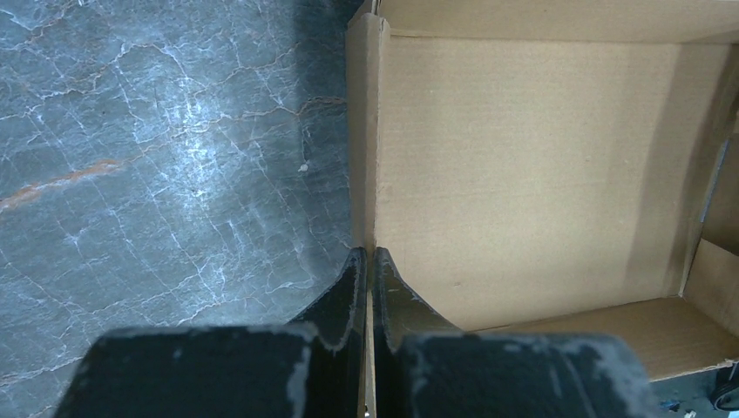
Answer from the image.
Q: What's the distance from my viewpoint to the spot at x=214, y=246? Answer in metres.
A: It's about 0.186 metres away.
Q: What's the distance from my viewpoint to the spot at x=315, y=232? Answer in metres.
A: It's about 0.197 metres away.
Q: What's the distance from my viewpoint to the spot at x=40, y=270? Answer in metres.
A: It's about 0.169 metres away.
Q: What's the distance from my viewpoint to the spot at x=23, y=76? Answer in metres.
A: It's about 0.145 metres away.
Q: What's the distance from my viewpoint to the spot at x=520, y=325? Answer in metres.
A: It's about 0.251 metres away.
